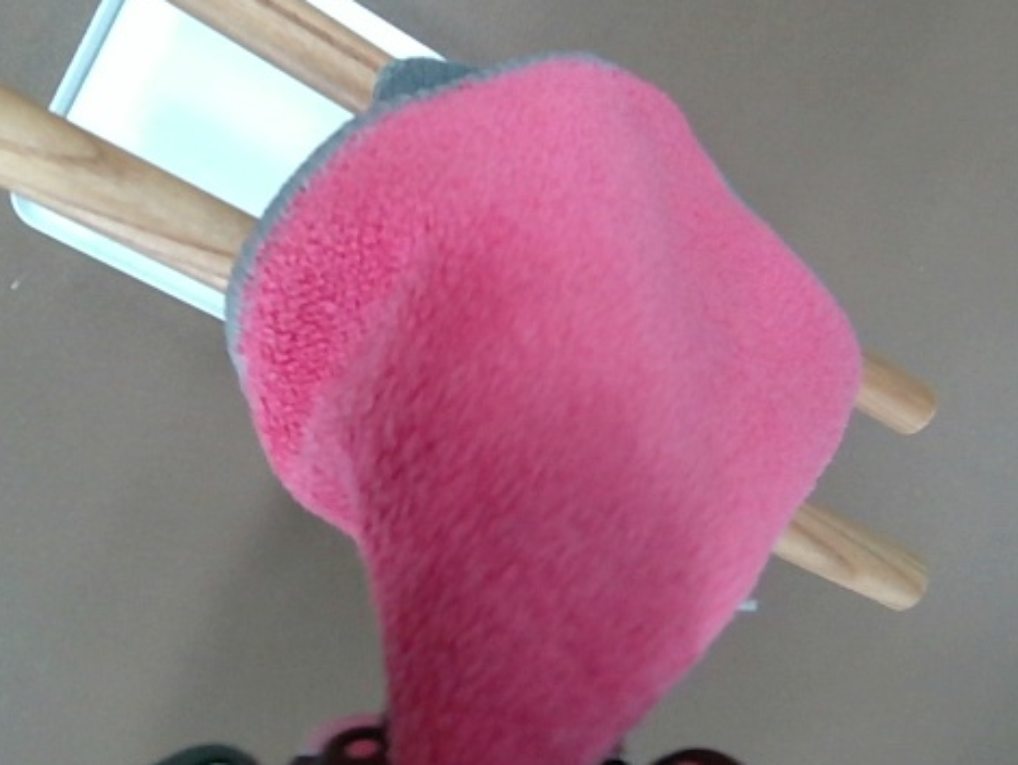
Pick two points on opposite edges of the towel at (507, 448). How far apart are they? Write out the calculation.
True size ≈ 8.2 cm
Edges: (289, 183), (688, 668)
Apparent size = √((688 - 289)² + (668 - 183)²) = 628 px
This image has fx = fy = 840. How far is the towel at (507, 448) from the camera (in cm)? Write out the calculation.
Depth = focal length × true size / apparent size = 840 × 8.2 / 628 = 11.0 cm
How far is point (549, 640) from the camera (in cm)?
9.9
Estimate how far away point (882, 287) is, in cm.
32.5
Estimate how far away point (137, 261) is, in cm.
25.3
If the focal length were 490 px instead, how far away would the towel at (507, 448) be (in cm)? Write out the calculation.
Depth = focal length × true size / apparent size = 490 × 8.2 / 628 = 6.4 cm
